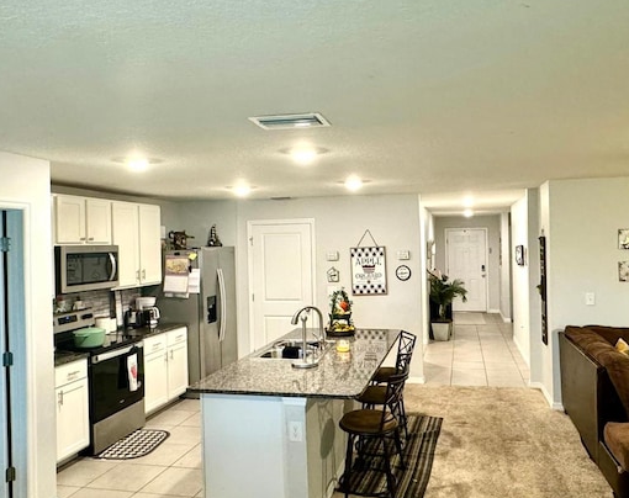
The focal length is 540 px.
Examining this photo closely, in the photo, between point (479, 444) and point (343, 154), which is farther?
point (479, 444)

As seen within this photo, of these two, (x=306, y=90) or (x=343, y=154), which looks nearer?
(x=306, y=90)

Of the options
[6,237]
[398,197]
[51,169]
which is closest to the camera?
[6,237]

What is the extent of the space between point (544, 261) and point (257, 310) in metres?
3.57

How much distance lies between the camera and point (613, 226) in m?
5.21

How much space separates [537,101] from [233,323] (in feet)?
17.3

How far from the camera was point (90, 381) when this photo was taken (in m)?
4.55

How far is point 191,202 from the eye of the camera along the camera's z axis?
7.12 meters

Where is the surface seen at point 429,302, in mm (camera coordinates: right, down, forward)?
(2079, 965, 9637)

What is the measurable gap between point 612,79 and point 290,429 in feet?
8.07

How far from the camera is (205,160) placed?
377 centimetres

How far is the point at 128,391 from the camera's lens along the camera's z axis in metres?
5.01

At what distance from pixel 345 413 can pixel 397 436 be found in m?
0.41

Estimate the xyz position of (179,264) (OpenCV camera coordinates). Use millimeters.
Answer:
(-1544, 175, 6165)

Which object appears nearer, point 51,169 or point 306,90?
point 306,90

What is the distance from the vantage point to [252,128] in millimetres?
2756

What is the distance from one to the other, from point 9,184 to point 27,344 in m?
1.01

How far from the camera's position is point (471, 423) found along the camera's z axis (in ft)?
16.8

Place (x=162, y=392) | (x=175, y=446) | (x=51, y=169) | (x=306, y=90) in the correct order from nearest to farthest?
(x=306, y=90)
(x=51, y=169)
(x=175, y=446)
(x=162, y=392)

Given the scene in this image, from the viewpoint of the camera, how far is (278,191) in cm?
606

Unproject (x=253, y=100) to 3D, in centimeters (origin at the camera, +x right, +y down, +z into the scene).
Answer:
(-25, -62, 224)

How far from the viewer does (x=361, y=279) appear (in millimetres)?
6793

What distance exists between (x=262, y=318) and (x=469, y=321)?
19.5 feet
